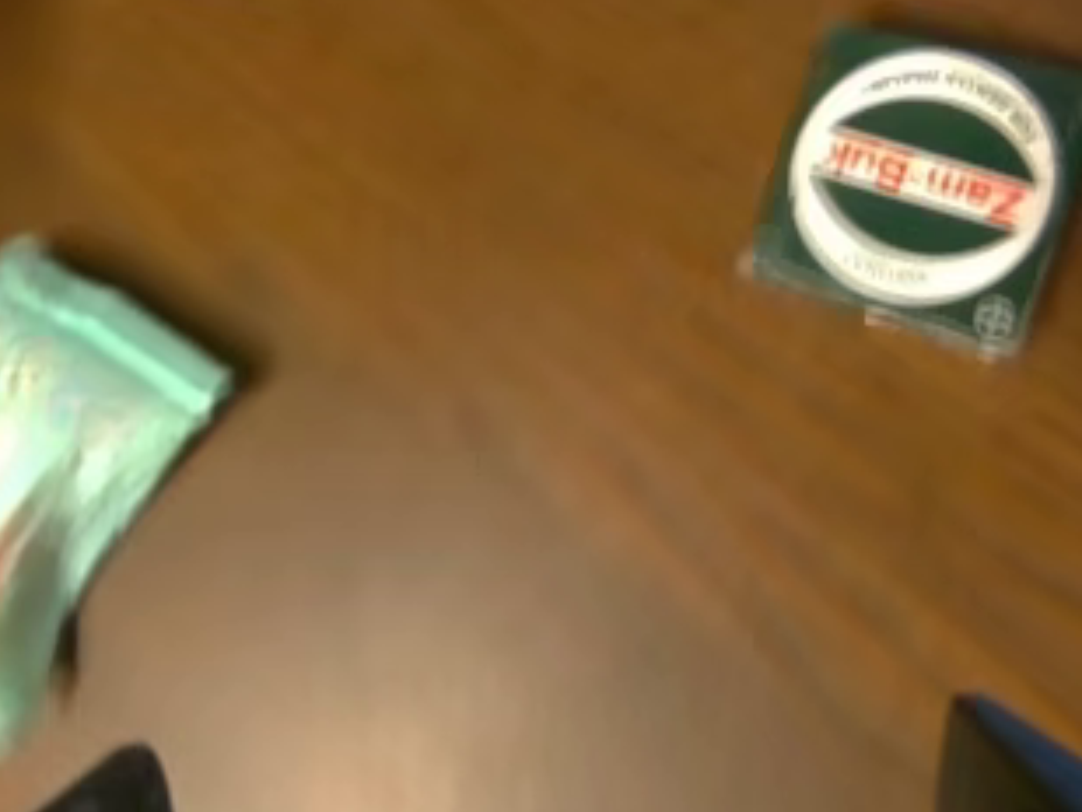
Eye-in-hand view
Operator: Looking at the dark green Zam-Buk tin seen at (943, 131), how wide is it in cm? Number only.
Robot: 6.3
